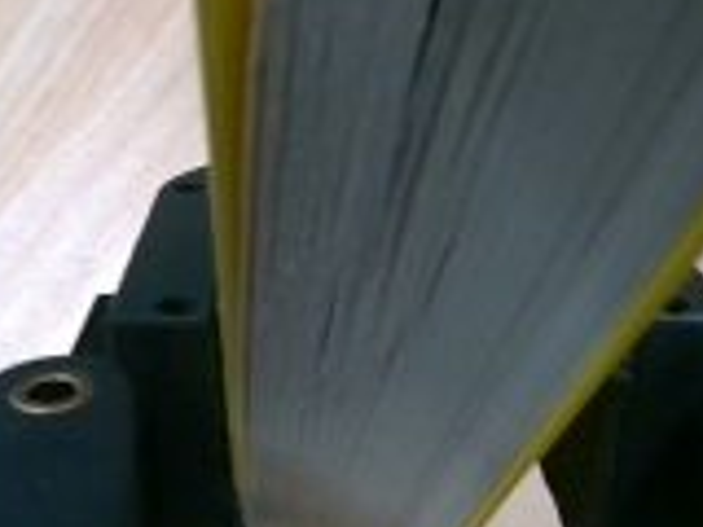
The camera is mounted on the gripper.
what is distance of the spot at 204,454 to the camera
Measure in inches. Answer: 3.3 in
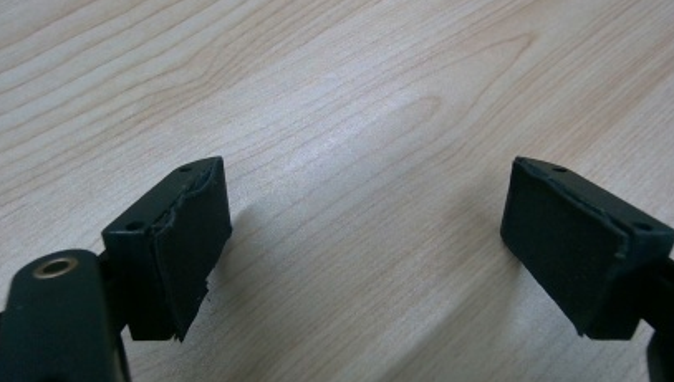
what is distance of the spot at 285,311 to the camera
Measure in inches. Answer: 3.8 in
